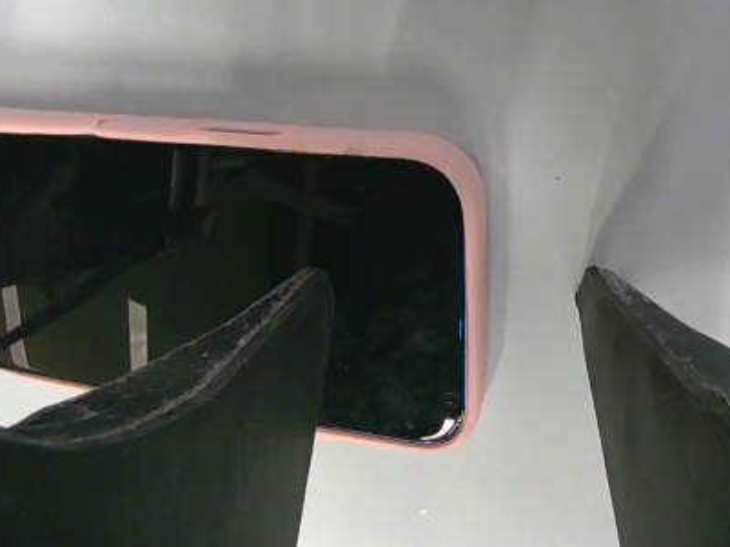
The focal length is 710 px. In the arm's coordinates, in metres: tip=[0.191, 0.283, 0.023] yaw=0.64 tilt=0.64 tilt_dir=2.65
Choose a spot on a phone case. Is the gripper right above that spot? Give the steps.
Phone case: at (434, 151)
Spot straight below the gripper: (455, 286)
Offset right in the image ≈ -0.005 m
Offset up in the image ≈ 0.028 m
Image right, in the arm's axes = (cos(yaw), sin(yaw)) = (cos(0.64), sin(0.64)) = (0.802, 0.597)
Image up, in the arm's axes = (-sin(yaw), cos(yaw)) = (-0.597, 0.802)
Move = offset right × image right + offset up × image up = -0.005 × (0.802, 0.597) + 0.028 × (-0.597, 0.802) = (-0.021, 0.019) m
Target = tip + move = (0.191, 0.283) + (-0.021, 0.019) = (0.170, 0.302) m
Length of the move = √((-0.021)² + 0.019²) = 0.028 m
Lined up (within 0.02 m)? 0.028 ≥ 0.02, so no
